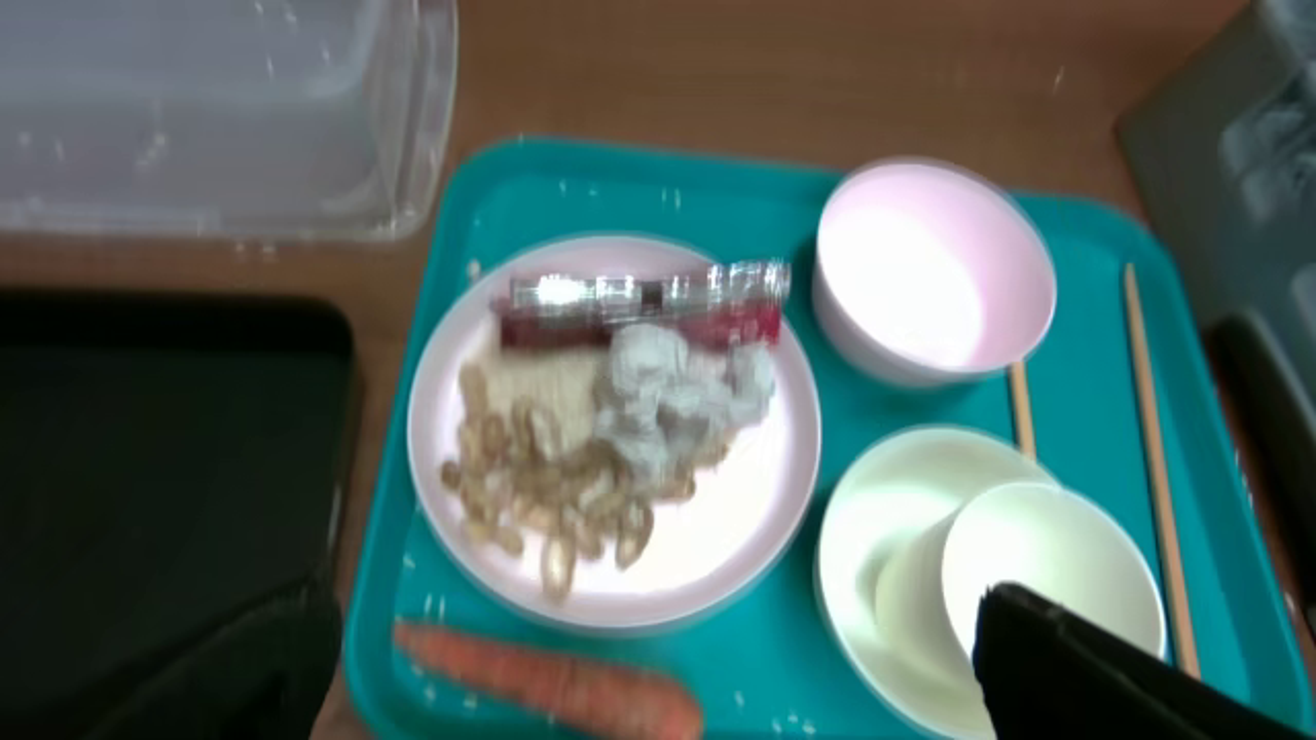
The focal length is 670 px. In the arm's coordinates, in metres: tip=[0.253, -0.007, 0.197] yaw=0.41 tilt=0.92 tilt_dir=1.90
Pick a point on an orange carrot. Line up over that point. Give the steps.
Orange carrot: pixel (619, 701)
Where the gripper would land: (605, 665)
Error right in the image ≈ 0.006 m
Error up in the image ≈ -0.012 m
Image right, in the arm's axes = (cos(yaw), sin(yaw)) = (cos(0.41), sin(0.41)) = (0.917, 0.399)
Image up, in the arm's axes = (-sin(yaw), cos(yaw)) = (-0.399, 0.917)
Move = error right * image right + error up * image up = 0.006 * (0.917, 0.399) + (-0.012) * (-0.399, 0.917) = (0.010, -0.009) m
Goal = tip + move = (0.253, -0.007) + (0.010, -0.009) = (0.263, -0.016) m
Distance to move = sqrt(0.010^2 + (-0.009)^2) = 0.013 m
Already lined up (within 0.02 m)? 0.013 < 0.02, so yes
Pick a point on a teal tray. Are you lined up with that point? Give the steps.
Teal tray: pixel (541, 192)
Where the gripper would land: (605, 665)
Error right in the image ≈ -0.046 m
Error up in the image ≈ 0.241 m
Image right, in the arm's axes = (cos(yaw), sin(yaw)) = (cos(0.41), sin(0.41)) = (0.917, 0.399)
Image up, in the arm's axes = (-sin(yaw), cos(yaw)) = (-0.399, 0.917)
Move = error right * image right + error up * image up = -0.046 * (0.917, 0.399) + 0.241 * (-0.399, 0.917) = (-0.138, 0.203) m
Goal = tip + move = (0.253, -0.007) + (-0.138, 0.203) = (0.115, 0.196) m
Distance to move = sqrt((-0.138)^2 + 0.203^2) = 0.245 m
Lined up (within 0.02 m)? 0.245 >= 0.02, so no
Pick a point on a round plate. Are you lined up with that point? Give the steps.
Round plate: pixel (724, 533)
Where the gripper would land: (605, 665)
Error right in the image ≈ 0.052 m
Error up in the image ≈ 0.056 m
Image right, in the arm's axes = (cos(yaw), sin(yaw)) = (cos(0.41), sin(0.41)) = (0.917, 0.399)
Image up, in the arm's axes = (-sin(yaw), cos(yaw)) = (-0.399, 0.917)
Move = error right * image right + error up * image up = 0.052 * (0.917, 0.399) + 0.056 * (-0.399, 0.917) = (0.025, 0.072) m
Goal = tip + move = (0.253, -0.007) + (0.025, 0.072) = (0.278, 0.065) m
Distance to move = sqrt(0.025^2 + 0.072^2) = 0.076 m
Lined up (within 0.02 m)? 0.076 >= 0.02, so no
